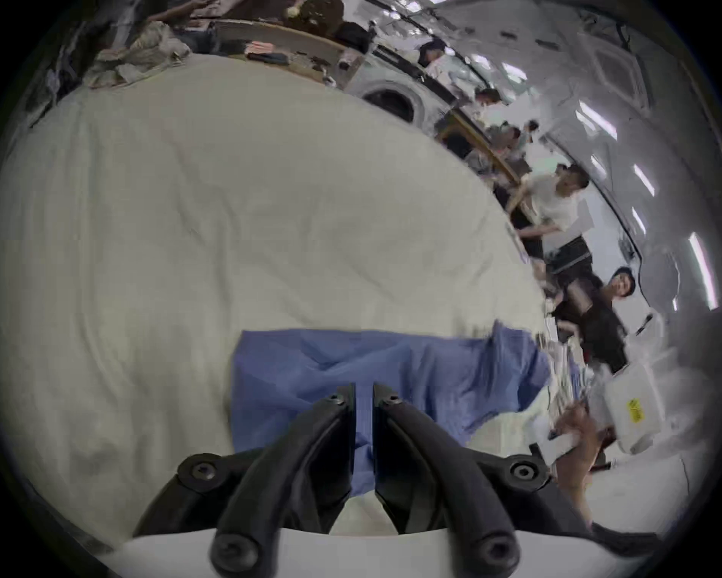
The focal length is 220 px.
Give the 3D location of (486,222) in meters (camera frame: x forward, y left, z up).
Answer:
(0.521, -0.351, 0.185)

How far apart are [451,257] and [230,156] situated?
343 mm

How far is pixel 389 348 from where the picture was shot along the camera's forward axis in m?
0.195

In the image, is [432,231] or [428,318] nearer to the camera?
[428,318]

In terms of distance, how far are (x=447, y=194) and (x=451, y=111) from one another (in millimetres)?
1044

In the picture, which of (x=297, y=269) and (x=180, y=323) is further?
(x=297, y=269)

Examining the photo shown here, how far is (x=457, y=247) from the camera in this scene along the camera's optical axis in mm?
352

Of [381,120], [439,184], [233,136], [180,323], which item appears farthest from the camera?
[381,120]

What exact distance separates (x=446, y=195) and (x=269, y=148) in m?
0.382

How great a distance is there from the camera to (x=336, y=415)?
7.7 centimetres

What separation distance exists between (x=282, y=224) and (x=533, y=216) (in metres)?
1.812

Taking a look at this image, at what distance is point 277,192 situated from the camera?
20.6 centimetres

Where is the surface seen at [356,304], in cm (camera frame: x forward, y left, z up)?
(19.9, 0.4, -1.4)

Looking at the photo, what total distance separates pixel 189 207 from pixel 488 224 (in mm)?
639

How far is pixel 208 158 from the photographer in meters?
0.176

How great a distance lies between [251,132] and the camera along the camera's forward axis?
0.227m

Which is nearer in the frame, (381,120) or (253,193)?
(253,193)

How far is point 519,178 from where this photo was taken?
1.273 meters

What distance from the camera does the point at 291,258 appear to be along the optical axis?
0.605 feet

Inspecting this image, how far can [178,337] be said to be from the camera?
0.113 metres

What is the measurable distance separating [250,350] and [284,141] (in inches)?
11.00

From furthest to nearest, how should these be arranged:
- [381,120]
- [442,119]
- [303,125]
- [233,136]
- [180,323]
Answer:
[442,119] → [381,120] → [303,125] → [233,136] → [180,323]

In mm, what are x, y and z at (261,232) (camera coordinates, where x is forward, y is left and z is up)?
(179, 90, 52)
